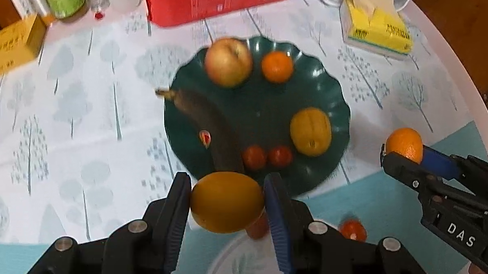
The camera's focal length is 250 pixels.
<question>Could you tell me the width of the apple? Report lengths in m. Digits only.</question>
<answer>0.063</answer>
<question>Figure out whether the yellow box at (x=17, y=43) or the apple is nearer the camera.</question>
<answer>apple</answer>
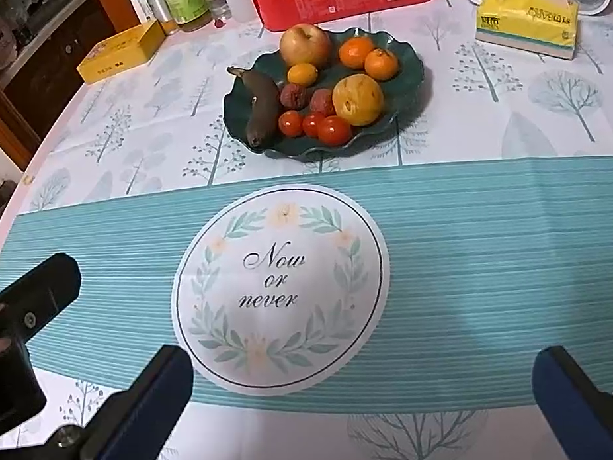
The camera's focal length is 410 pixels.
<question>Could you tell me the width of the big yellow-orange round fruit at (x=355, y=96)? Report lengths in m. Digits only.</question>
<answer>0.050</answer>
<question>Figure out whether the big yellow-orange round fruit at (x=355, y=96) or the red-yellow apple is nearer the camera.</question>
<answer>big yellow-orange round fruit</answer>
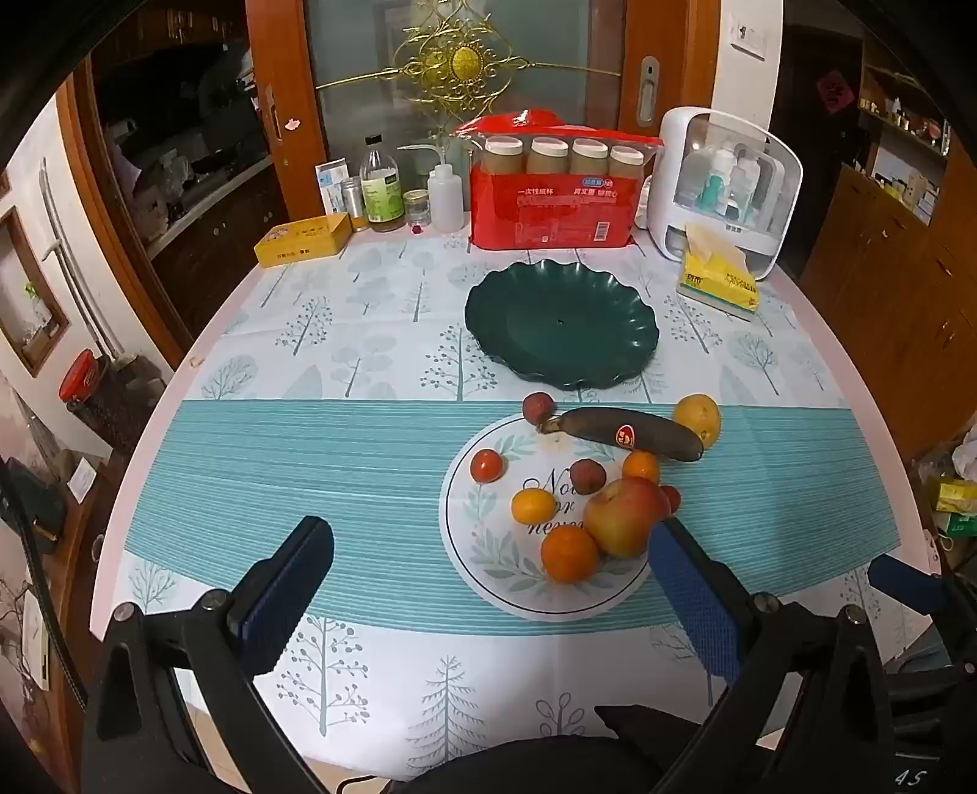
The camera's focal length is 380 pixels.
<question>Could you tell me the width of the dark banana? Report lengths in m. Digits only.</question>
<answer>0.034</answer>
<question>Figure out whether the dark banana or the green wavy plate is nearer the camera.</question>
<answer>dark banana</answer>
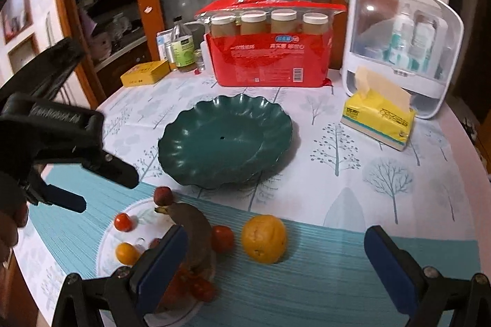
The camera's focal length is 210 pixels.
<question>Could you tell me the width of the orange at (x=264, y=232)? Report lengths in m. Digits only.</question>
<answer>0.049</answer>
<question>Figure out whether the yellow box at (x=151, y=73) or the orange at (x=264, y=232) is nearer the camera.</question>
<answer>orange</answer>
